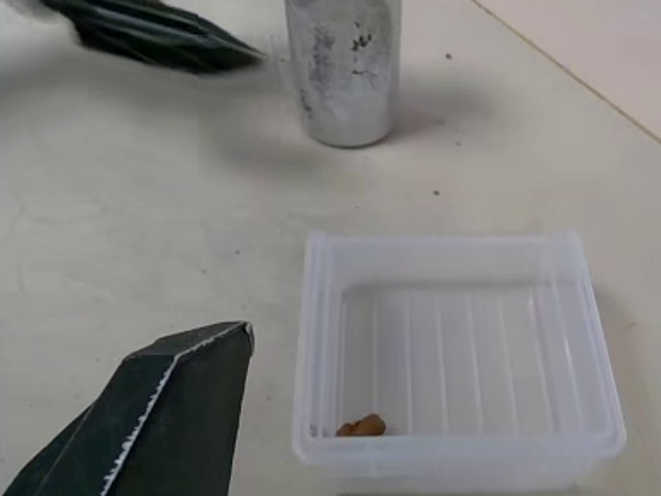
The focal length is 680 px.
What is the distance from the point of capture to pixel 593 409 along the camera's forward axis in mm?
225

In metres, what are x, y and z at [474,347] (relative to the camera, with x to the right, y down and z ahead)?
(0.055, 0.038, 0.255)

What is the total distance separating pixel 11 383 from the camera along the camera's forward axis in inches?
10.03

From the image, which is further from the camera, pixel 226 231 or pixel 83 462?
pixel 226 231

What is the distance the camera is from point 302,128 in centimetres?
34.4

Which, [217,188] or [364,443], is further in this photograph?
[217,188]

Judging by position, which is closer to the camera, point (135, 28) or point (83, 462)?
point (83, 462)

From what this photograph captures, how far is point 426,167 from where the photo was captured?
0.319 m

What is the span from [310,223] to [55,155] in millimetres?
127

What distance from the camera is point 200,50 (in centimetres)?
32.8

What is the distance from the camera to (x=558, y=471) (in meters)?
0.208

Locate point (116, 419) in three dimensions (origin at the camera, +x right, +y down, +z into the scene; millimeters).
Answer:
(-21, 17, 69)

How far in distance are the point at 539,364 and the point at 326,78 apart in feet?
0.527

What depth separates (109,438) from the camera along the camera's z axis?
67mm

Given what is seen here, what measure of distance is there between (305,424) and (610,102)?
23.9cm

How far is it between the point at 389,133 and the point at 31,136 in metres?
0.171

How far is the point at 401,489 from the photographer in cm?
21.6

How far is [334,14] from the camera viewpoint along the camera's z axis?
0.294m

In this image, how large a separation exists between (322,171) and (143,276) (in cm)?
9.4

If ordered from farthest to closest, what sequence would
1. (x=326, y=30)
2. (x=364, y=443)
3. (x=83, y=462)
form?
1. (x=326, y=30)
2. (x=364, y=443)
3. (x=83, y=462)

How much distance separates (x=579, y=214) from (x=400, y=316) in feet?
0.314

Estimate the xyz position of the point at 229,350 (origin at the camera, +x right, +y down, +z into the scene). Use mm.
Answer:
(-14, 14, 96)

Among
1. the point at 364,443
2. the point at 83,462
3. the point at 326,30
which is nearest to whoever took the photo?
the point at 83,462
